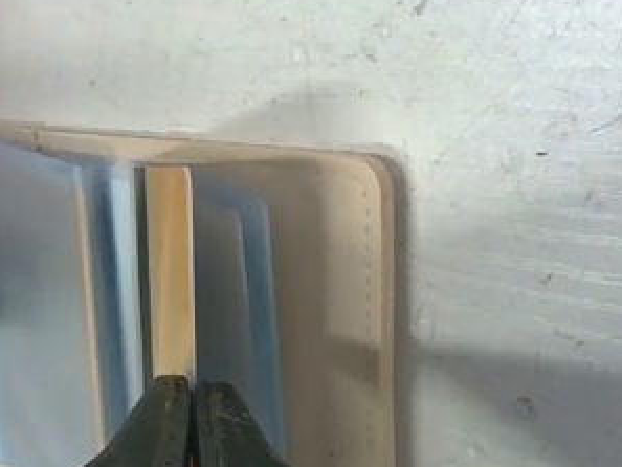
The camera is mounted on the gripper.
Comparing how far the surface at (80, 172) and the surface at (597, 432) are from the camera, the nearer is the surface at (597, 432).
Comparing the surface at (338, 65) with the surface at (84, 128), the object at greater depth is the surface at (84, 128).
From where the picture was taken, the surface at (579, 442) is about 14.2 cm away.
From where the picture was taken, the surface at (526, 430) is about 14.7 cm away.
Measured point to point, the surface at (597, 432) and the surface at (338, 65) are 7.1 cm apart.
